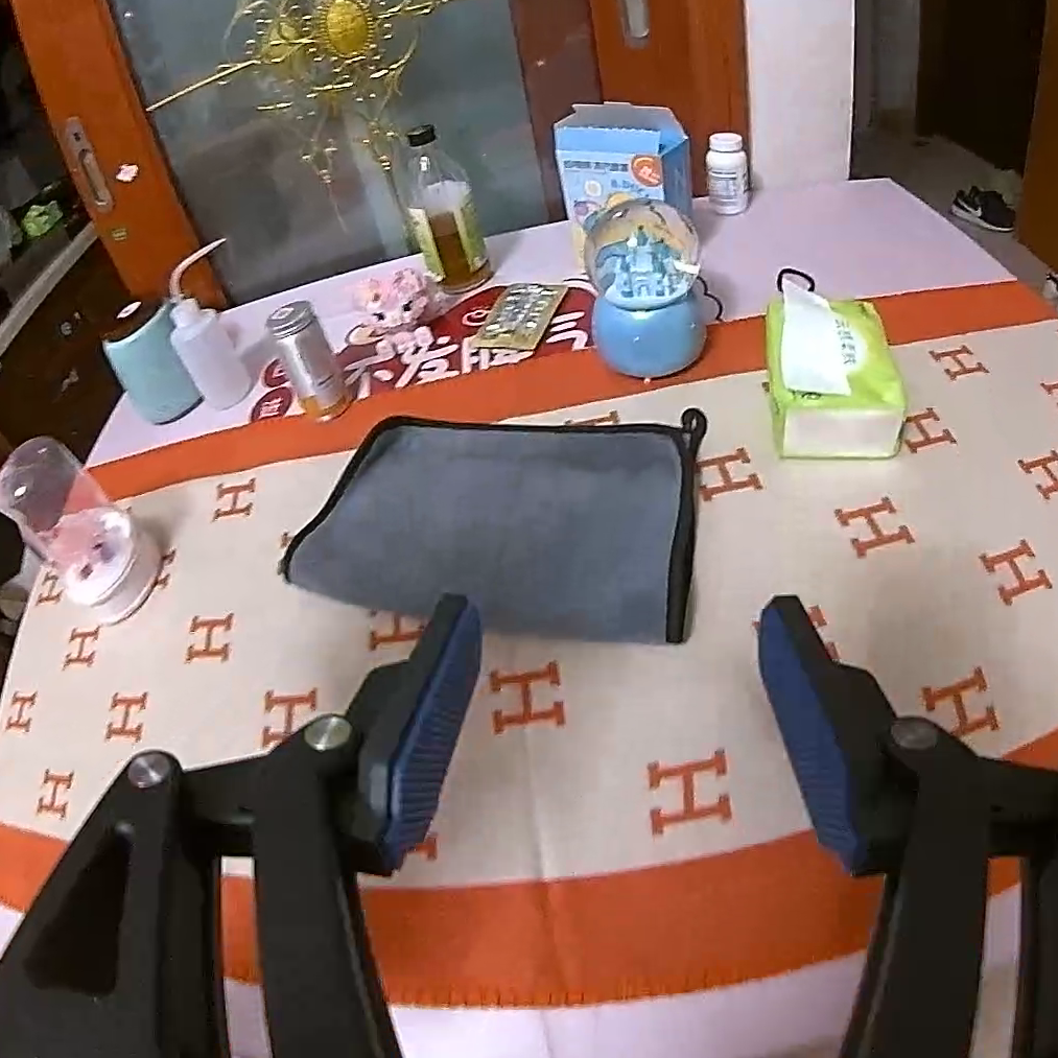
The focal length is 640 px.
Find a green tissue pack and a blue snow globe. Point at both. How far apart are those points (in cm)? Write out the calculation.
Green tissue pack: pixel (833, 380), depth ≈ 45.7 cm
Blue snow globe: pixel (642, 243), depth ≈ 50.6 cm
Offset across the image ≈ 18.3 cm
Depth offset = 50.6 − 45.7 = 4.9 cm
Distance = √(offset across the image² + depth offset²) = √(18.3² + 4.9²) = 18.9 cm
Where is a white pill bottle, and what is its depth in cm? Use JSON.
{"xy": [729, 164], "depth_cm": 73.2}
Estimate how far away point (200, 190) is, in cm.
70.6
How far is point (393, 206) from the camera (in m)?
0.826
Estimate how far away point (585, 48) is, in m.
0.705
